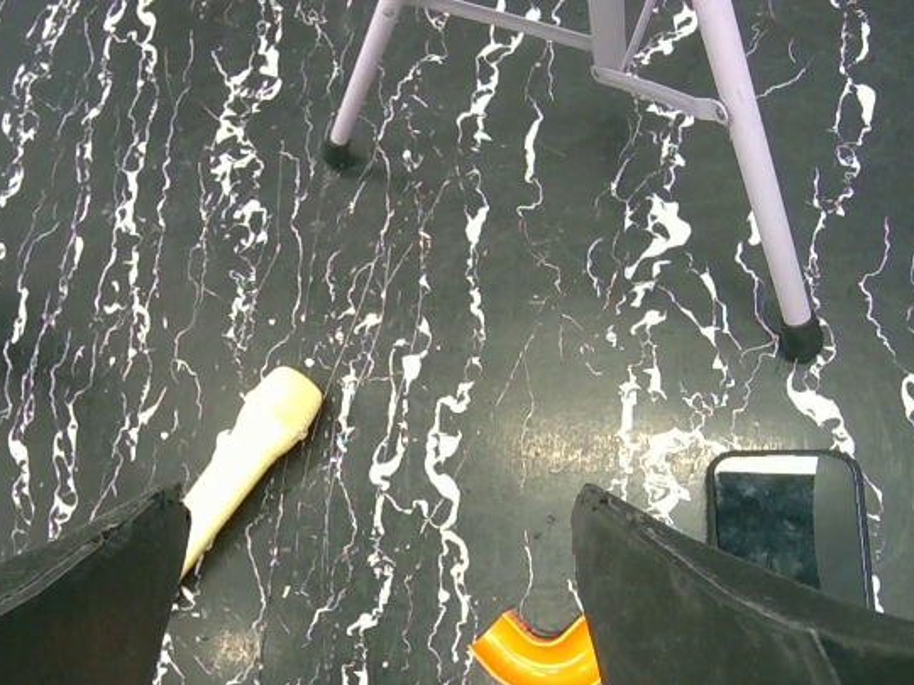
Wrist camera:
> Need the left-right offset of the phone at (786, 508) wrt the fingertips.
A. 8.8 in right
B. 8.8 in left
A. 8.8 in right
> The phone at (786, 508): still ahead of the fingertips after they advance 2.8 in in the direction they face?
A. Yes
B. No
A. Yes
